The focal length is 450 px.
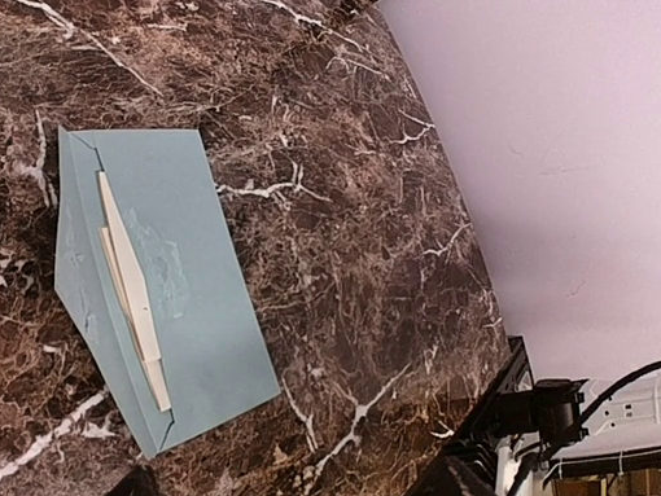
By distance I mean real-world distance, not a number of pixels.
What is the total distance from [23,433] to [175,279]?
14.1 centimetres

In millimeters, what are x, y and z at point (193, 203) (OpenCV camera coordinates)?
(-100, -33, 316)

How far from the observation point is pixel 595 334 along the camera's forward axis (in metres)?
0.681

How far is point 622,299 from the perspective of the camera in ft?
2.110

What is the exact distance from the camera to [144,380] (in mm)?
250

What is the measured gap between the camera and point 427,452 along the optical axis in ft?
1.490

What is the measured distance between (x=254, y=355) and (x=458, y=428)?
1.085ft

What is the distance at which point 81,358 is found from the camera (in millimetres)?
226

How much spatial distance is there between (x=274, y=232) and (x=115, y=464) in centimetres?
22.4

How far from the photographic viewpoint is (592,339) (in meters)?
0.685

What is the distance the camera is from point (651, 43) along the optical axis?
53.3 cm

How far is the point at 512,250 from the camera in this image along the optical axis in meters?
0.754

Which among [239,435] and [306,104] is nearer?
[239,435]

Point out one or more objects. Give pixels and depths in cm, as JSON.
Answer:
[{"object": "letter", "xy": [130, 288], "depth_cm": 26.0}]

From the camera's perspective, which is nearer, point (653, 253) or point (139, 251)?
point (139, 251)

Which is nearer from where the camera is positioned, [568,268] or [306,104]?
[306,104]

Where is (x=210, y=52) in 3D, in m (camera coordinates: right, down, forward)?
(-0.109, -0.183, 0.378)

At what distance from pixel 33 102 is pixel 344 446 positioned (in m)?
0.366
